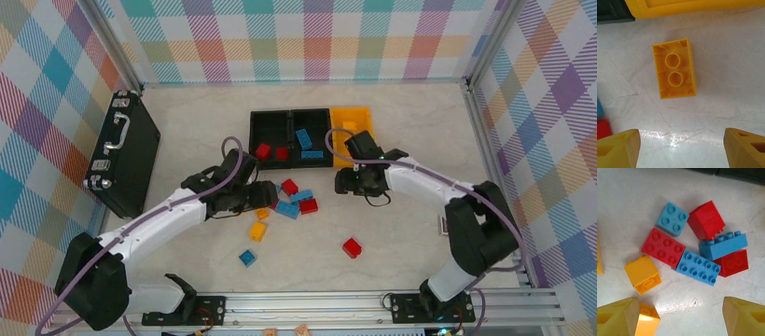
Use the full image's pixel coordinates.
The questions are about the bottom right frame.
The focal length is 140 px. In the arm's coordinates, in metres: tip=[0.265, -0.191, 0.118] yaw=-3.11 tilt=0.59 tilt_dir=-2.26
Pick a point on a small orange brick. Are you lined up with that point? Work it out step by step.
Small orange brick: at (647, 319)
Going straight down, the gripper lands at: (653, 280)
Error right in the picture ≈ -0.010 m
Error up in the picture ≈ -0.041 m
Picture right, in the arm's axes = (cos(yaw), sin(yaw)) = (cos(-3.11), sin(-3.11)) = (-1.000, -0.032)
Picture up, in the arm's axes = (-sin(yaw), cos(yaw)) = (0.032, -1.000)
Move = error right × picture right + error up × picture up = -0.010 × (-1.000, -0.032) + (-0.041) × (0.032, -1.000) = (0.009, 0.041) m
Goal = tip + move = (0.265, -0.191) + (0.009, 0.041) = (0.274, -0.150) m
Length of the move = √(0.009² + 0.041²) = 0.042 m
Lined up (within 0.02 m)? 0.042 ≥ 0.02, so no
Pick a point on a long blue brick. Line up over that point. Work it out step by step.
Long blue brick: at (698, 267)
Going straight down, the gripper lands at: (653, 280)
Error right in the picture ≈ 0.060 m
Error up in the picture ≈ 0.012 m
Picture right, in the arm's axes = (cos(yaw), sin(yaw)) = (cos(-3.11), sin(-3.11)) = (-1.000, -0.032)
Picture up, in the arm's axes = (-sin(yaw), cos(yaw)) = (0.032, -1.000)
Move = error right × picture right + error up × picture up = 0.060 × (-1.000, -0.032) + 0.012 × (0.032, -1.000) = (-0.060, -0.014) m
Goal = tip + move = (0.265, -0.191) + (-0.060, -0.014) = (0.205, -0.205) m
Length of the move = √((-0.060)² + (-0.014)²) = 0.062 m
Lined up already (within 0.02 m)? 0.062 ≥ 0.02, so no
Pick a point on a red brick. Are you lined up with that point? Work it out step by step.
Red brick: at (663, 246)
Going straight down, the gripper lands at: (653, 280)
Error right in the picture ≈ 0.011 m
Error up in the picture ≈ 0.041 m
Picture right, in the arm's axes = (cos(yaw), sin(yaw)) = (cos(-3.11), sin(-3.11)) = (-1.000, -0.032)
Picture up, in the arm's axes = (-sin(yaw), cos(yaw)) = (0.032, -1.000)
Move = error right × picture right + error up × picture up = 0.011 × (-1.000, -0.032) + 0.041 × (0.032, -1.000) = (-0.010, -0.041) m
Goal = tip + move = (0.265, -0.191) + (-0.010, -0.041) = (0.255, -0.232) m
Length of the move = √((-0.010)² + (-0.041)²) = 0.042 m
Lined up (within 0.02 m)? 0.042 ≥ 0.02, so no
